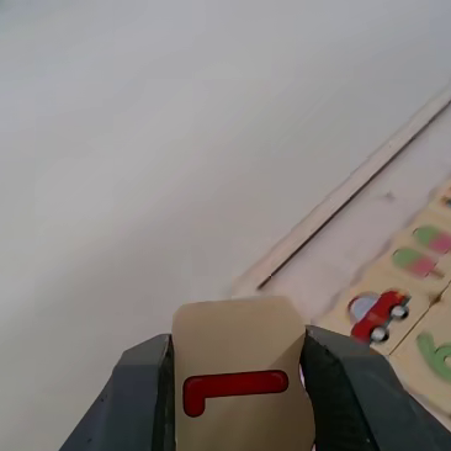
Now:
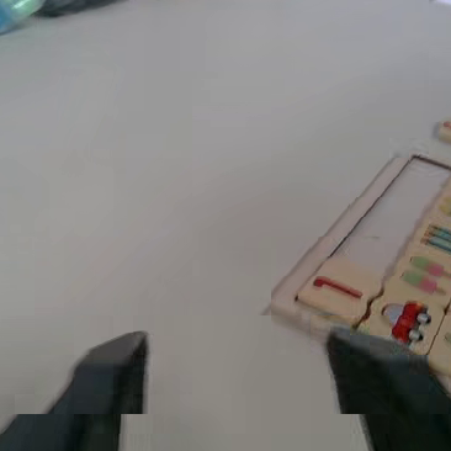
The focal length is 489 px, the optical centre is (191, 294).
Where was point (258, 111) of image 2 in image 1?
[301, 27]
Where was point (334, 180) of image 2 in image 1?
[364, 118]
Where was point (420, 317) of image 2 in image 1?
[395, 310]
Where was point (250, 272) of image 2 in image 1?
[224, 254]
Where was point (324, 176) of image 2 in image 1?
[353, 114]
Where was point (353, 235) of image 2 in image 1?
[357, 198]
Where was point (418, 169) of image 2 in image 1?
out of view
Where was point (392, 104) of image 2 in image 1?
out of view
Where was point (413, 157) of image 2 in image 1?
out of view
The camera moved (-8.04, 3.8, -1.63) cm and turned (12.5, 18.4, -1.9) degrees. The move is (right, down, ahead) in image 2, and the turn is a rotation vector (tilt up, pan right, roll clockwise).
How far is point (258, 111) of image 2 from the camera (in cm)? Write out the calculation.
Same point in image 1: (301, 27)
Lens distortion: small
With the camera's turn undone = (301, 27) rotated by (-12.5, -18.4, 1.9) degrees = (145, 158)
Shift in x = 145 - 258 = -113 px
Pixels from centre = 145 - 191 = -46 px
Depth = (focal length * move right - pixels from centre * move ahead) / shift = (489 * (-8.04) - (-46) * (-1.63)) / (-113) = (-3931.56 - 74.98) / (-113) = -4006.54 / (-113) = 35.5 cm
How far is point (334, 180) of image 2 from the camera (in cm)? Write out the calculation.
Same point in image 1: (364, 118)
Lens distortion: small
With the camera's turn undone = (364, 118) rotated by (-12.5, -18.4, 1.9) degrees = (199, 241)
Shift in x = 199 - 334 = -135 px
Pixels from centre = 199 - 191 = 8 px
Depth = (focal length * move right - pixels from centre * move ahead) / shift = (489 * (-8.04) - 8 * (-1.63)) / (-135) = (-3931.56 - (-13.04)) / (-135) = -3918.52 / (-135) = 29.0 cm
